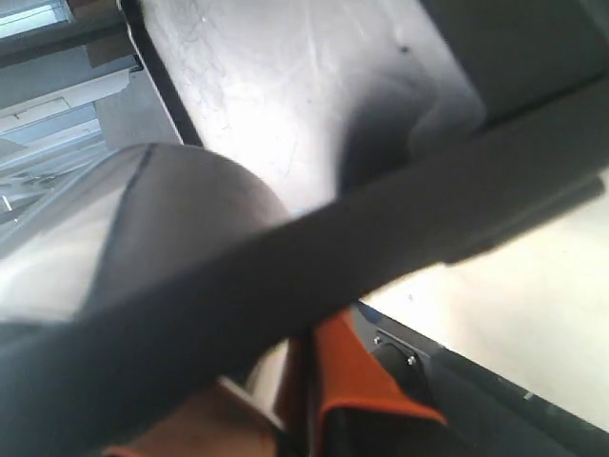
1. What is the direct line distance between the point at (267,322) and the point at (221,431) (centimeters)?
2.0 centimeters
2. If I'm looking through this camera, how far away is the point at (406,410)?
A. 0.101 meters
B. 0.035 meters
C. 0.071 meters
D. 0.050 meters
C
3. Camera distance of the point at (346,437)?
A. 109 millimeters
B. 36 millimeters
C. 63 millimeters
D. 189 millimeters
C
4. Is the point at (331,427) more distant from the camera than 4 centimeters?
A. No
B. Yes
B
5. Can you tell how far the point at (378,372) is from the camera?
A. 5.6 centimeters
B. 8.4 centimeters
B
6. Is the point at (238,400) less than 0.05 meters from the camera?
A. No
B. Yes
A
